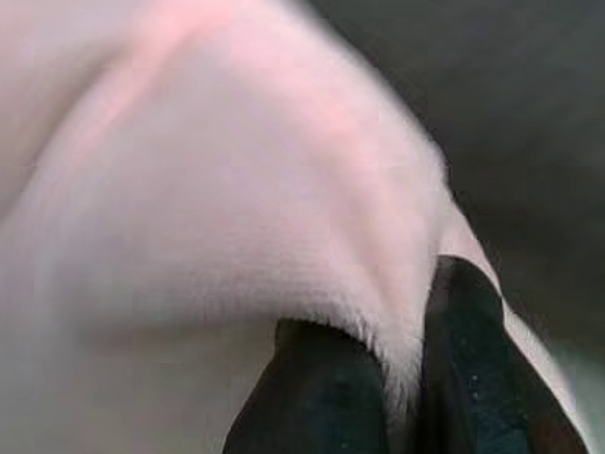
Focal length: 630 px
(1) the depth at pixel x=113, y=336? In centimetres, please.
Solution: 8 centimetres
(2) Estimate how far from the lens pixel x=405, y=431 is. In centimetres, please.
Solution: 7 centimetres
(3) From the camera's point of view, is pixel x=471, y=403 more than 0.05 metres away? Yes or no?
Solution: Yes
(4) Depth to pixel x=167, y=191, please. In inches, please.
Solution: 3 inches
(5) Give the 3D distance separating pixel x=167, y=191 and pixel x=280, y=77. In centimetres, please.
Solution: 2 centimetres
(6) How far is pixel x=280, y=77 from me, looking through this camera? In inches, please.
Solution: 3 inches
